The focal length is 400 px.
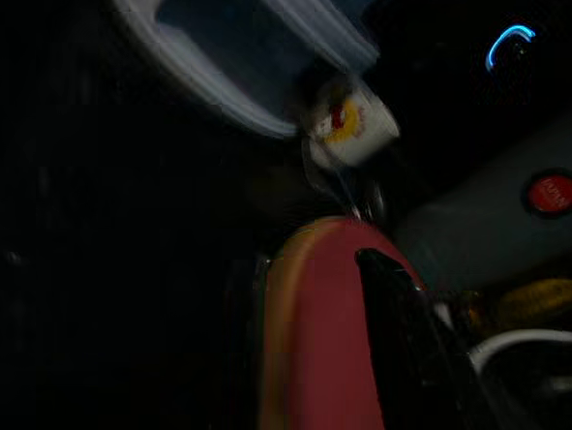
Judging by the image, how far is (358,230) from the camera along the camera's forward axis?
20.6 cm

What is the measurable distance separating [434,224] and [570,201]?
12.1cm

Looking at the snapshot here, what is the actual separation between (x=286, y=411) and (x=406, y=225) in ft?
1.187

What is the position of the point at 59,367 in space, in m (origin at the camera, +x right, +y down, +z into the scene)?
(-0.079, 0.053, 0.137)

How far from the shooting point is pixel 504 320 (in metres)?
0.505

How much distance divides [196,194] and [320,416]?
0.155 m

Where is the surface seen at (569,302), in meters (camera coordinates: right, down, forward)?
(0.331, 0.102, 0.457)

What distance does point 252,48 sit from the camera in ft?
1.095

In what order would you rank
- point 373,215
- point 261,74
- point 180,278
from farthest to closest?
point 373,215
point 261,74
point 180,278

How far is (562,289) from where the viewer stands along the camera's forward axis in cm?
45.8

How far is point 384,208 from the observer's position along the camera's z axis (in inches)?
17.94

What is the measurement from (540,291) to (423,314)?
486mm

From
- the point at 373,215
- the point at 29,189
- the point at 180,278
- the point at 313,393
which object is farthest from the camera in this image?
the point at 373,215

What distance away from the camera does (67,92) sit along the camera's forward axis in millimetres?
210

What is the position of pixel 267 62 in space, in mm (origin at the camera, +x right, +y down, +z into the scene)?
(-17, -136, 350)

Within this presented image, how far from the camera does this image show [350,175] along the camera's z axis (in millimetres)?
427

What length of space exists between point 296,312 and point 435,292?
34.2 cm

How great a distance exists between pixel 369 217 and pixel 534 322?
0.257m

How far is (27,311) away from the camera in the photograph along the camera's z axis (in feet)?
0.458

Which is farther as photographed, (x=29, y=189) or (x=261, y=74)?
(x=261, y=74)

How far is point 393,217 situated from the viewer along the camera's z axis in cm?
46.9

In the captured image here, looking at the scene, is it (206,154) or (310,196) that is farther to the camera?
(310,196)
